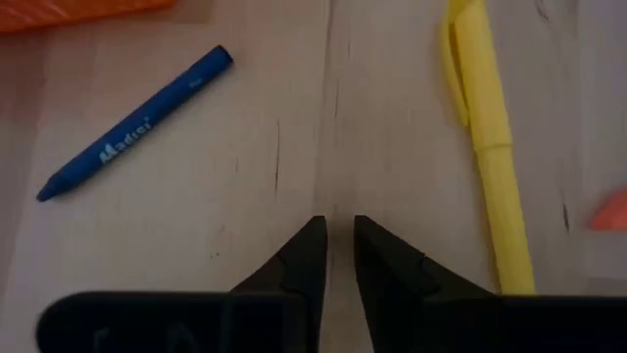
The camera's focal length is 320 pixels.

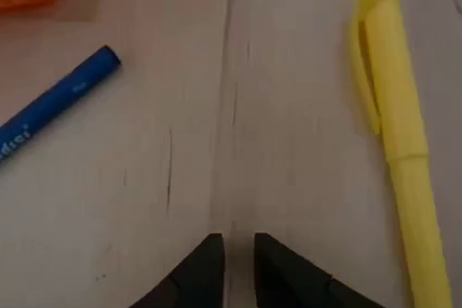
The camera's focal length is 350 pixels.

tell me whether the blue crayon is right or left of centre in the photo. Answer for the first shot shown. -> left
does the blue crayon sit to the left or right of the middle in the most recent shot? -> left
